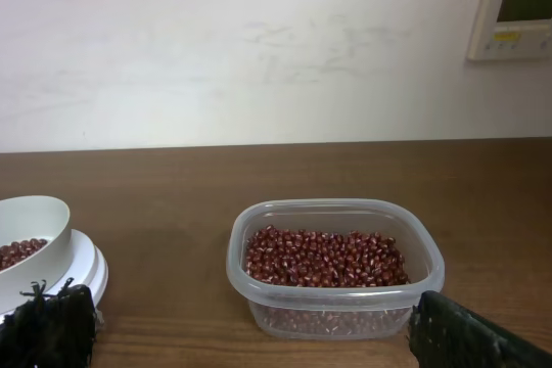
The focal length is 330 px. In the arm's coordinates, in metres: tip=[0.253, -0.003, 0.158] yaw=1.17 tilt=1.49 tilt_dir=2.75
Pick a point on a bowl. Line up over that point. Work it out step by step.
Bowl: at (18, 219)
Going straight down, the gripper lands: below the image
Error right in the image ~ -0.242 m
Error up in the image ~ 0.196 m
Image right, in the arm's axes = (cos(yaw), sin(yaw)) = (cos(1.17), sin(1.17)) = (0.390, 0.921)
Image up, in the arm's axes = (-sin(yaw), cos(yaw)) = (-0.921, 0.390)
Move = error right * image right + error up * image up = -0.242 * (0.390, 0.921) + 0.196 * (-0.921, 0.390) = (-0.275, -0.146) m
New position = tip + move = (0.253, -0.003) + (-0.275, -0.146) = (-0.022, -0.149) m
Length of the move = sqrt((-0.275)**2 + (-0.146)**2) = 0.311 m
Lined up to begin with (within 0.02 m)? 0.311 >= 0.02, so no
